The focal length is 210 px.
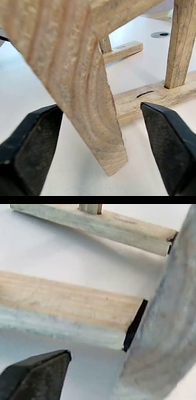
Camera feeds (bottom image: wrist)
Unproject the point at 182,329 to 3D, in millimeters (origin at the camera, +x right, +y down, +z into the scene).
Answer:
(31, 10, 76)

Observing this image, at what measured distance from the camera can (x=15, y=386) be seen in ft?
0.203

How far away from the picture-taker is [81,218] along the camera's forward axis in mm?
273

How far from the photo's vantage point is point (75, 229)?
0.983ft

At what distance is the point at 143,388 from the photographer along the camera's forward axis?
95 mm

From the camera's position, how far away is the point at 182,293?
72mm

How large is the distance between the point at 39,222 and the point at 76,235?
0.163 feet

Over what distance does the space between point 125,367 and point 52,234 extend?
0.742ft

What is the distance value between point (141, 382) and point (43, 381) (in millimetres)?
44

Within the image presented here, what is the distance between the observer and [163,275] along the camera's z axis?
74 mm

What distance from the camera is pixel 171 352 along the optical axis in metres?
0.080

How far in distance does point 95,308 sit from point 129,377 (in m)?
0.038

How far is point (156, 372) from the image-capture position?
0.285 ft

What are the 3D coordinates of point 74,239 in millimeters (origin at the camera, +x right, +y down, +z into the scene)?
(-26, -74, 280)

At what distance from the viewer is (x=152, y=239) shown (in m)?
0.250

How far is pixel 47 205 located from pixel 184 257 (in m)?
0.253

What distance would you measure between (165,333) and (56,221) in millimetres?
244

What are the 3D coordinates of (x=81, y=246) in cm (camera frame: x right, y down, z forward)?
(-1.7, -6.4, 27.0)
